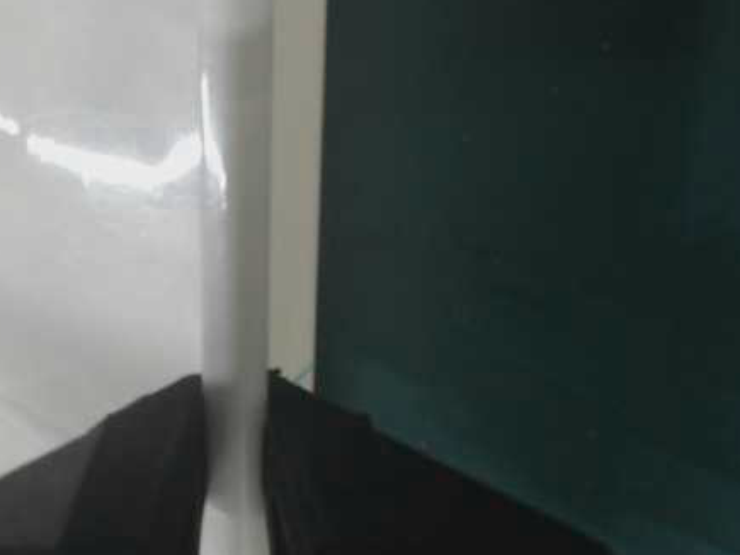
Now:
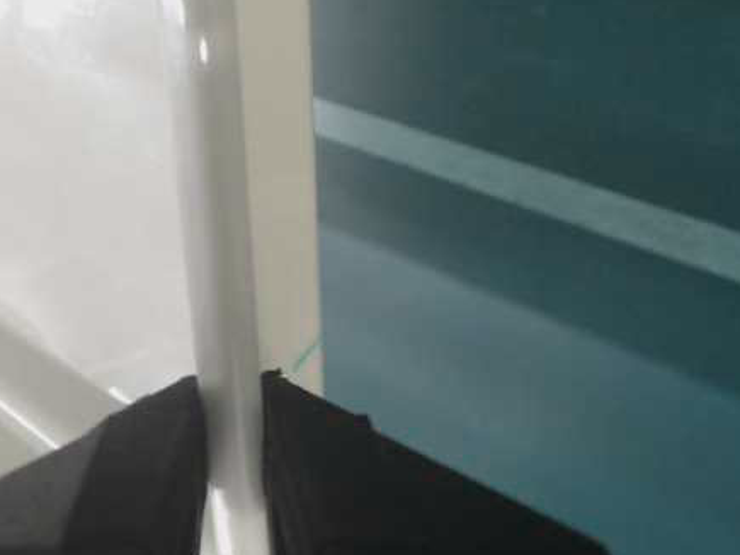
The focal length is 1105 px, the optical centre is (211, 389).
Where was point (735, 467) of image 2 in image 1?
out of view
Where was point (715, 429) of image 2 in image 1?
out of view
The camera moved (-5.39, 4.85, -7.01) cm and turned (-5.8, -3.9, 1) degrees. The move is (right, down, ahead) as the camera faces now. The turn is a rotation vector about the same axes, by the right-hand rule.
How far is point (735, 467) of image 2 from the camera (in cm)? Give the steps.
In image 1: out of view, so can't triangulate
Depth by eye ≈ 27.2 cm
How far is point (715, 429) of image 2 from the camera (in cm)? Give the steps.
In image 1: out of view, so can't triangulate
Depth by eye ≈ 27.2 cm
